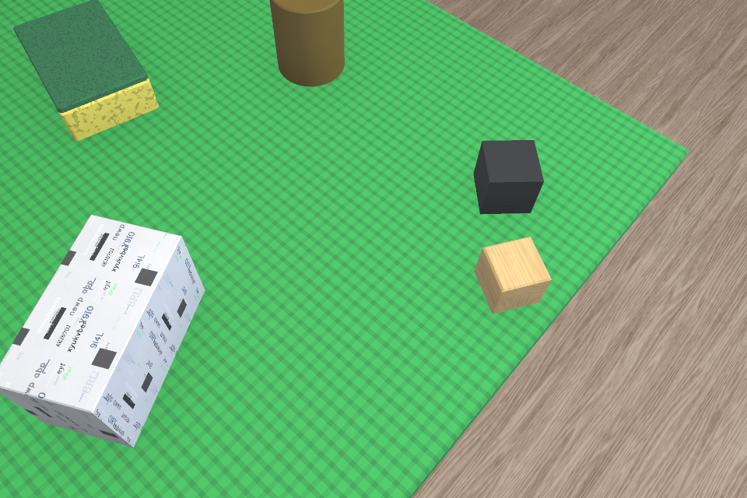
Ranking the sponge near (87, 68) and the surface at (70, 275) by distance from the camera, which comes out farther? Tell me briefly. The sponge near (87, 68) is deeper.
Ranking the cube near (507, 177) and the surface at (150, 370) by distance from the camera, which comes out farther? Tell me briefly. The cube near (507, 177) is deeper.
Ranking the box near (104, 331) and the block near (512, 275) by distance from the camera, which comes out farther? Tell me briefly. The block is deeper.
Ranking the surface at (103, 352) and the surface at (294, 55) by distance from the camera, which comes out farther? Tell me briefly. The surface at (294, 55) is deeper.
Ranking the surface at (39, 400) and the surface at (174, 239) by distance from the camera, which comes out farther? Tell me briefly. The surface at (174, 239) is deeper.
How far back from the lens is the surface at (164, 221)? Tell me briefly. Approximately 47.6 cm.
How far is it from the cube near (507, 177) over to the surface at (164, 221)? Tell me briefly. Around 26.3 cm.
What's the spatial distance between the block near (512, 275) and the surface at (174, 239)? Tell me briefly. About 22.1 cm, straight-line.
